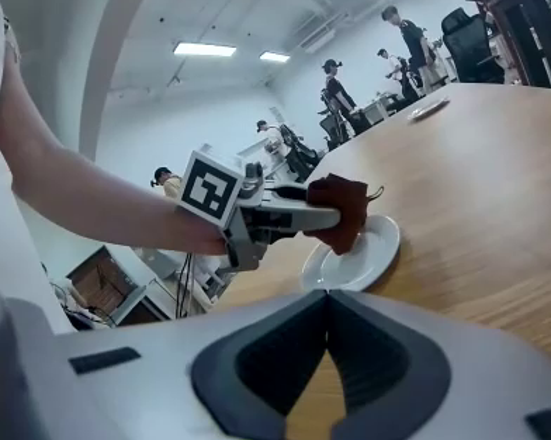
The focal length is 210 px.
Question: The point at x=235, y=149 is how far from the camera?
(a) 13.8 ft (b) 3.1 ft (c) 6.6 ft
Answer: (a) 13.8 ft

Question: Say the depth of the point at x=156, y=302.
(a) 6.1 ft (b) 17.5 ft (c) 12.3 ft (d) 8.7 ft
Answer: (d) 8.7 ft

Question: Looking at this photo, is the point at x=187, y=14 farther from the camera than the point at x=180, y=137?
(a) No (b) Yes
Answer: (a) No

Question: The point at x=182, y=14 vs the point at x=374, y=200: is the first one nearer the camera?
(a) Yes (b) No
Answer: (b) No

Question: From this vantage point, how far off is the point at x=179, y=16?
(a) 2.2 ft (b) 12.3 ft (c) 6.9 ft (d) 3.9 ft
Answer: (c) 6.9 ft

